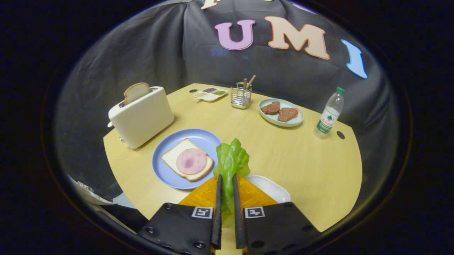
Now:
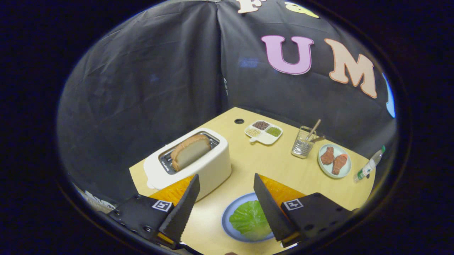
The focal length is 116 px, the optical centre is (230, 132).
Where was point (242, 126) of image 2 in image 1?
[193, 93]
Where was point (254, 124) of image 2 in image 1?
[203, 90]
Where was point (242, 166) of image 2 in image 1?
[185, 116]
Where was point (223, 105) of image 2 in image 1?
[185, 83]
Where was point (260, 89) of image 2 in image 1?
[213, 65]
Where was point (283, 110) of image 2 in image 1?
[234, 80]
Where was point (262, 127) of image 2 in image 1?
[210, 91]
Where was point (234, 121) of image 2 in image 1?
[189, 91]
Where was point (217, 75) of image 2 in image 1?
[179, 60]
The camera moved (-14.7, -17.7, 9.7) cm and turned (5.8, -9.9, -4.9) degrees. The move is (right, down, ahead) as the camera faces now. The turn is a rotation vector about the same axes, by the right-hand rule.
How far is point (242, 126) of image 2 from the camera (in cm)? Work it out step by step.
Match in image 1: (193, 93)
Lens distortion: too large to triangulate
Depth ≈ 60.9 cm
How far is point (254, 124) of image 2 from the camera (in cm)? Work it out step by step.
Match in image 1: (203, 90)
Lens distortion: too large to triangulate
Depth ≈ 58.9 cm
